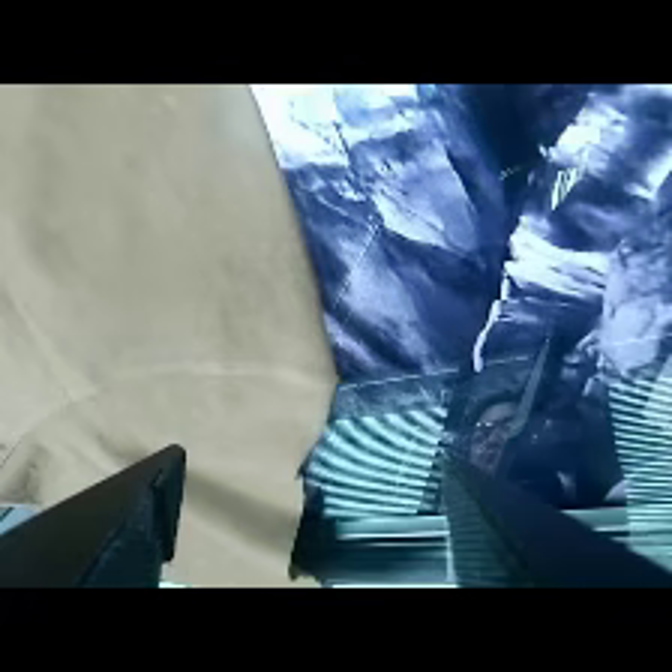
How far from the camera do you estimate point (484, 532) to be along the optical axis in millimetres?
136

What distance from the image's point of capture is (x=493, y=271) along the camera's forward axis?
0.22 meters

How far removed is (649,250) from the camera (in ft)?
0.66

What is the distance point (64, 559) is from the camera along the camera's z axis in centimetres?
10.7

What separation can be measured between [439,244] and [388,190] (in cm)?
2.4

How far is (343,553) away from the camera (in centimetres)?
34.8

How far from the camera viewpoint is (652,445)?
0.25 m

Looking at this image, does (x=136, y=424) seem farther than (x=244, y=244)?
Yes

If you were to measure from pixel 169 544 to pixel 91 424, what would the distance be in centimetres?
20.9

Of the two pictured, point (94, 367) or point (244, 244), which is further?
point (94, 367)

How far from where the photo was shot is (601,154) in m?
0.19

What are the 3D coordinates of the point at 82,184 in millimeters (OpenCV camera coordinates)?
(-78, -70, 255)

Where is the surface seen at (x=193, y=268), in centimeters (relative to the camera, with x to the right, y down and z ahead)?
(-3.8, -4.0, 26.4)

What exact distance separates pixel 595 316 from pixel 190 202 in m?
0.14

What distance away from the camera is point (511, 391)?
0.824 ft

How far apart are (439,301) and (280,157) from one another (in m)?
0.07

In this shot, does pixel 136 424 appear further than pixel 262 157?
Yes

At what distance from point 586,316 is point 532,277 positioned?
22 millimetres

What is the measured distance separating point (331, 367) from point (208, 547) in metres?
0.15

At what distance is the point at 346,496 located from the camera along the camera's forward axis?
32.1 centimetres

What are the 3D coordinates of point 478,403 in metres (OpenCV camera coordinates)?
(0.070, 0.011, 0.260)
